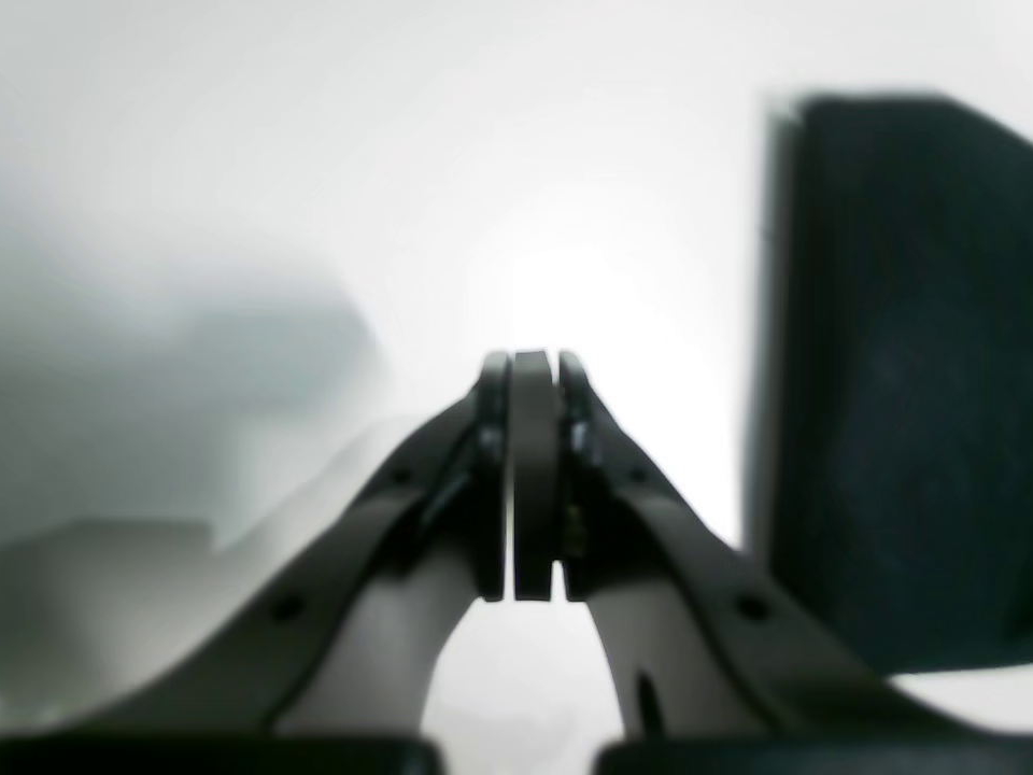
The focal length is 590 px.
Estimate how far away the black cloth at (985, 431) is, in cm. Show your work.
True span ≈ 18.1 cm
Edges: (985, 116), (985, 666)
Span in the image = 666 - 116 = 550 px
Depth = focal length × true span / span in the image = 590 × 18.1 / 550 = 19.4 cm
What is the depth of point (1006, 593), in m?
0.192
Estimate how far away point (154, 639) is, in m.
0.145
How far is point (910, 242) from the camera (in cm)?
18.3
